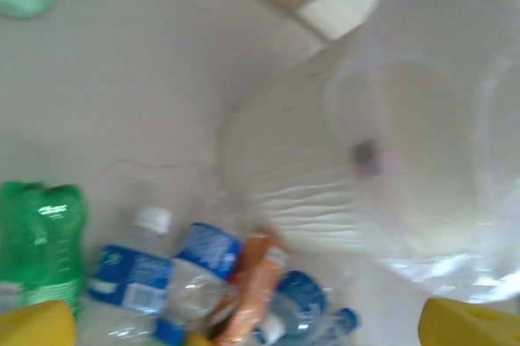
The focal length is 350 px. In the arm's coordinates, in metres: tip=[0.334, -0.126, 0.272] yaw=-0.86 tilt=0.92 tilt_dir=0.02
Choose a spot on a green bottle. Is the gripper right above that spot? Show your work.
Green bottle: at (38, 243)
Spot straight below the gripper: (67, 287)
Error right in the picture ≈ -0.023 m
Error up in the picture ≈ 0.030 m
Picture right, in the arm's axes = (cos(yaw), sin(yaw)) = (cos(-0.86), sin(-0.86)) = (0.652, -0.758)
Picture up, in the arm's axes = (-sin(yaw), cos(yaw)) = (0.758, 0.652)
Move = error right · picture right + error up · picture up = -0.023 · (0.652, -0.758) + 0.030 · (0.758, 0.652) = (0.008, 0.037) m
New position = tip + move = (0.334, -0.126) + (0.008, 0.037) = (0.342, -0.089) m
Distance to move = √(0.008² + 0.037²) = 0.038 m
Lined up (within 0.02 m)? 0.038 ≥ 0.02, so no
